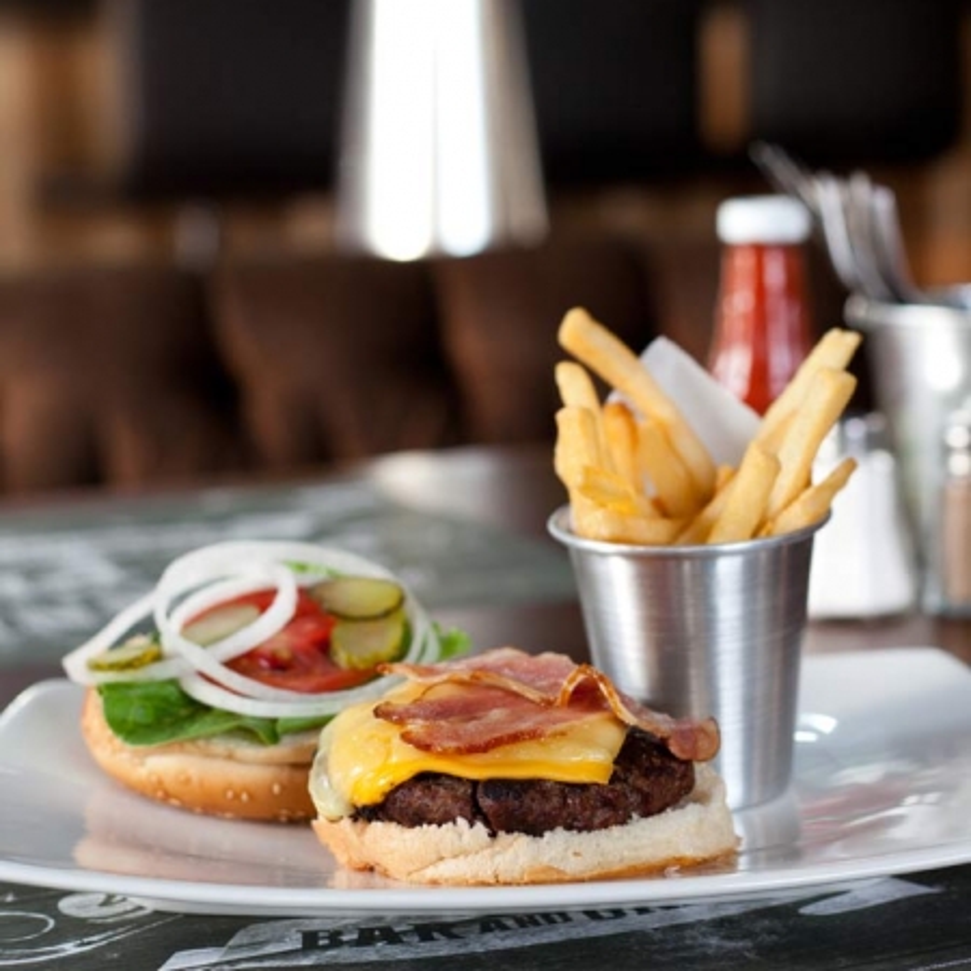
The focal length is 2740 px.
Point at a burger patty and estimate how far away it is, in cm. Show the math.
Pixel: (546, 799)
Opposite edges: (357, 816), (693, 782)
Apparent span = sqrt((693 - 357)^2 + (816 - 782)^2) = 338 px
Real span ≈ 8.9 cm
Depth = focal length * real span / apparent span = 2740 * 8.9 / 338 = 72.1 cm
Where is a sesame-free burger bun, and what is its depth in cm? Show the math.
Pixel: (546, 851)
Opposite edges: (335, 855), (732, 833)
Apparent span = sqrt((732 - 335)^2 + (855 - 833)^2) = 398 px
Real span ≈ 10.4 cm
Depth = focal length * real span / apparent span = 2740 * 10.4 / 398 = 71.6 cm
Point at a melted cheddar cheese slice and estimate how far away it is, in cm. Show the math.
Pixel: (395, 760)
Opposite edges: (313, 767), (622, 743)
Apparent span = sqrt((622 - 313)^2 + (767 - 743)^2) = 310 px
Real span ≈ 8.2 cm
Depth = focal length * real span / apparent span = 2740 * 8.2 / 310 = 72.5 cm
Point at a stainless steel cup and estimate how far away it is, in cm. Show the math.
Pixel: (704, 639)
Opposite edges: (568, 508), (792, 745)
Apparent span = sqrt((792 - 568)^2 + (745 - 508)^2) = 326 px
Real span ≈ 9.6 cm
Depth = focal length * real span / apparent span = 2740 * 9.6 / 326 = 80.7 cm
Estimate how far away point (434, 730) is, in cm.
72.5
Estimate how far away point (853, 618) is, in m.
1.049
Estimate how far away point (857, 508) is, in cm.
105.8
